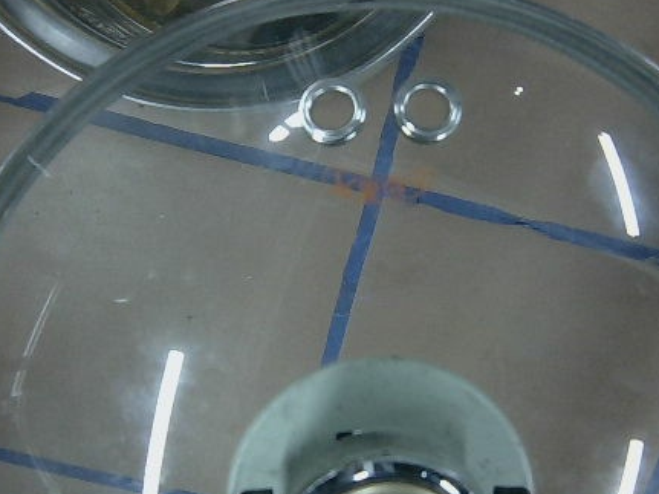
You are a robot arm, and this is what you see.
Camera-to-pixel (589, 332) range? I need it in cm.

Roughly 44.7 cm

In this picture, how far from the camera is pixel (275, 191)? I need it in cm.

Roughly 42.6 cm

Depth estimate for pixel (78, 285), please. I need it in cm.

Roughly 39.5 cm

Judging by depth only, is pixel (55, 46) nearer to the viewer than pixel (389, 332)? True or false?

True

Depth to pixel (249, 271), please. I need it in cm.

Roughly 43.5 cm

